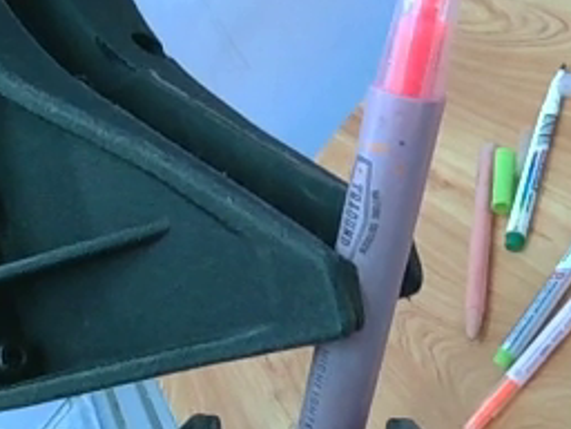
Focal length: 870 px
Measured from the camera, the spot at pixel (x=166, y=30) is 27 inches away.
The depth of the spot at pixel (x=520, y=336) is 17 inches.
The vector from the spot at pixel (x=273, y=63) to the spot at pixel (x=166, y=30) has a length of 4 inches.
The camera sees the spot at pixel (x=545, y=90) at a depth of 21 inches.
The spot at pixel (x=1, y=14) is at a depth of 6 inches.
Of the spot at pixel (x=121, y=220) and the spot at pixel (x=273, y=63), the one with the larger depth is the spot at pixel (x=273, y=63).
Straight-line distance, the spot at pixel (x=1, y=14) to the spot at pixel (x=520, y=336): 13 inches.
